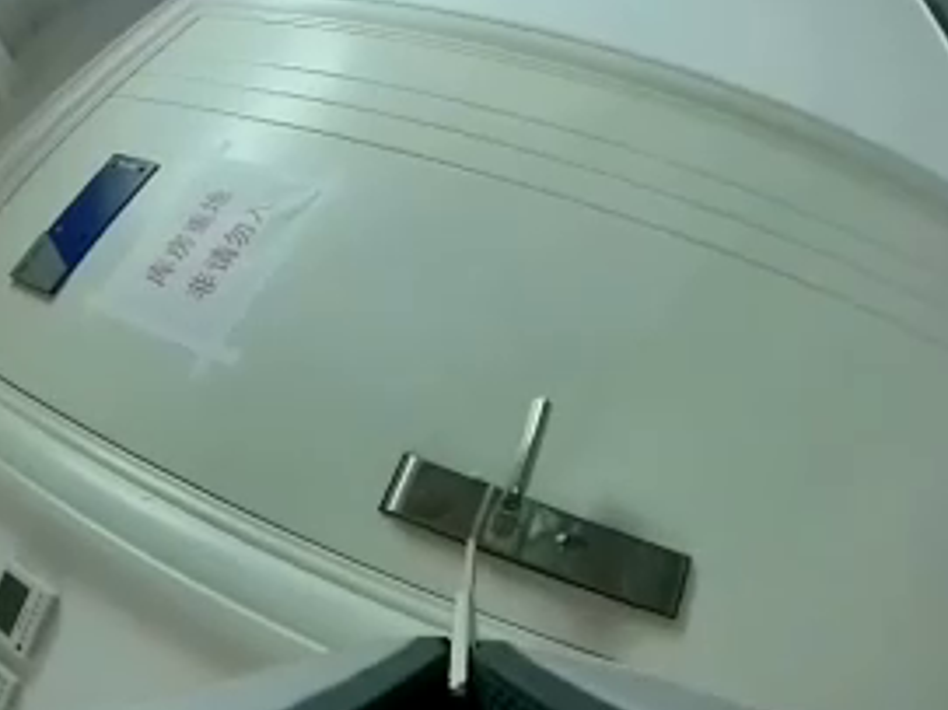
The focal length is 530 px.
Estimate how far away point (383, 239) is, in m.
0.70
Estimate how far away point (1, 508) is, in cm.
50.3
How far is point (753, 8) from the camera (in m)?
1.05
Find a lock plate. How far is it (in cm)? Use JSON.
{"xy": [540, 540], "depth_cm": 53.3}
